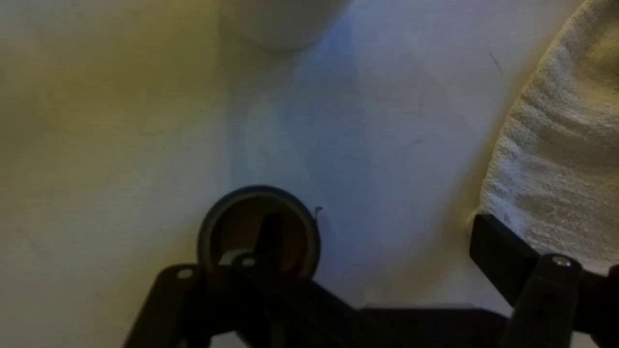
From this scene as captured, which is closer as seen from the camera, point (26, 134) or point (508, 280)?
point (508, 280)

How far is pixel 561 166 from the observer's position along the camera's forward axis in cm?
17.0

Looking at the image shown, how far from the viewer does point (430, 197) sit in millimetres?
167

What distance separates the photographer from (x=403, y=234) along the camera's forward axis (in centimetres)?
16.6

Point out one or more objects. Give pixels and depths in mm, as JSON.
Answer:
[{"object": "white towel", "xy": [566, 145], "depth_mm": 169}, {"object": "black tape", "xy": [261, 190], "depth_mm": 157}]

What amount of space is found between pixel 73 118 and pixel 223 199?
0.075 meters

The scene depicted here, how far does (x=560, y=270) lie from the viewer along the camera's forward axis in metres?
0.109

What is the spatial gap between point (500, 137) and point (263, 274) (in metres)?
0.130

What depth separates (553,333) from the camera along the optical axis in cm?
7.7

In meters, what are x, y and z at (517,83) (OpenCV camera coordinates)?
(0.100, -0.045, 0.173)

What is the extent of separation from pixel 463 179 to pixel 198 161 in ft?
0.407

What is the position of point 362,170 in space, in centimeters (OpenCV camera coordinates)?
(2.4, -0.2, 16.5)

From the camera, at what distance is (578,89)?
0.563ft

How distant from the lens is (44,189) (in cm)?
15.5

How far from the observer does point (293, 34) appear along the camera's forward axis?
0.146m

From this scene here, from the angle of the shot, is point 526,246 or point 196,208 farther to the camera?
point 196,208

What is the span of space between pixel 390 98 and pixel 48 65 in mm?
154
